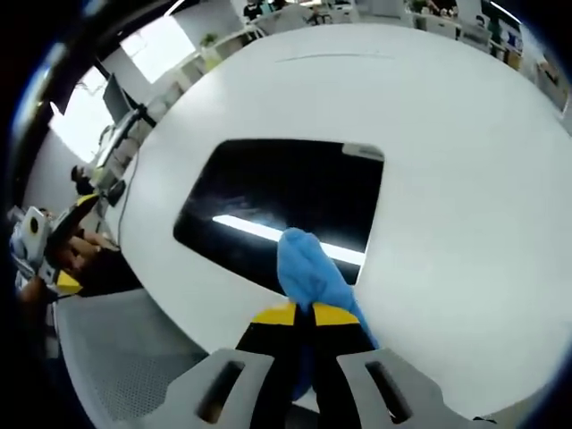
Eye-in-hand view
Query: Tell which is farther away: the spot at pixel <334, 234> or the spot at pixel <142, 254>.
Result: My answer is the spot at pixel <142, 254>.
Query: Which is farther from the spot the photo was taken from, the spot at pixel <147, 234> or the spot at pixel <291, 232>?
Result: The more distant is the spot at pixel <147, 234>.
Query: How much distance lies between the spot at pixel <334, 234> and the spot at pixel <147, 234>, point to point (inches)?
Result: About 11.5 inches apart.
